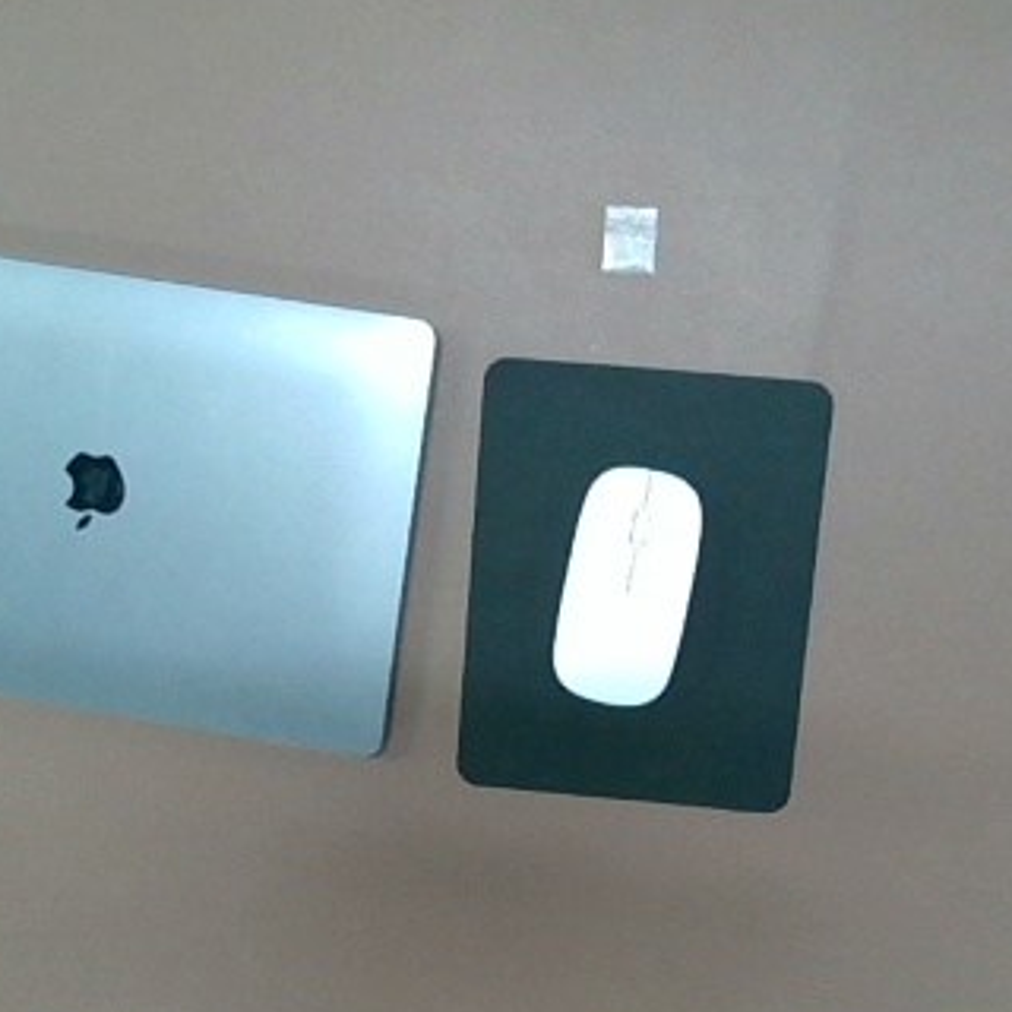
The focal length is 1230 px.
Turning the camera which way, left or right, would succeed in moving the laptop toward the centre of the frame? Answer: left
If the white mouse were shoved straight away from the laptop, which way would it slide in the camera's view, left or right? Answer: right
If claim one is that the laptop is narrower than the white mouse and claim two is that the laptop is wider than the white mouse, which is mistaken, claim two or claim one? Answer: claim one
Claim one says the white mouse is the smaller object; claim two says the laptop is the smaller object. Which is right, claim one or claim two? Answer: claim one
